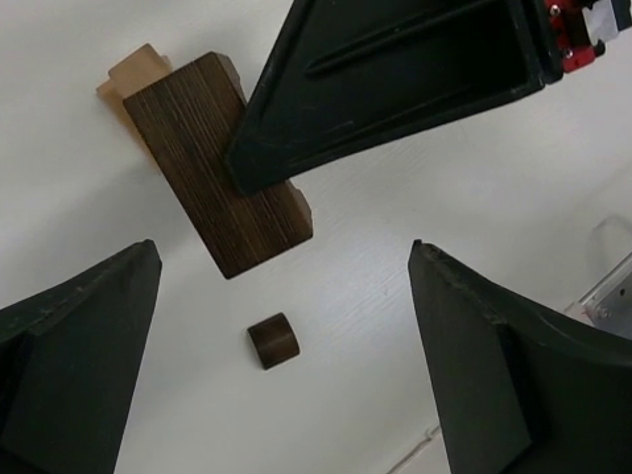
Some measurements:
Picture-wise, does getting the small dark rounded block seen at <273, 341> to the dark brown block seen at <221, 167> require moving it down or up?
Answer: up
Judging by depth from the camera, is the small dark rounded block seen at <273, 341> closer or farther than the dark brown block seen at <221, 167>?
Answer: farther
Quick one: left or right to line the gripper up with the dark brown block seen at <221, 167>?
Answer: left
gripper right or left of the small dark rounded block seen at <273, 341>?
Answer: right
